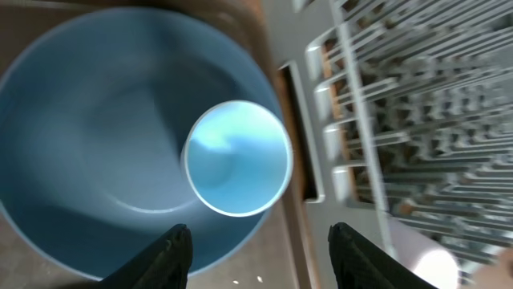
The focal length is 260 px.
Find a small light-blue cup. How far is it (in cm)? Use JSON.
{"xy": [239, 156], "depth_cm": 23.2}
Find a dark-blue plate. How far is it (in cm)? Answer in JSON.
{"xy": [88, 137], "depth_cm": 20.8}
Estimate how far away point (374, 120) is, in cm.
34.1
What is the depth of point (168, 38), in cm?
21.8
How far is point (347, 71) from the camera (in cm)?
21.9
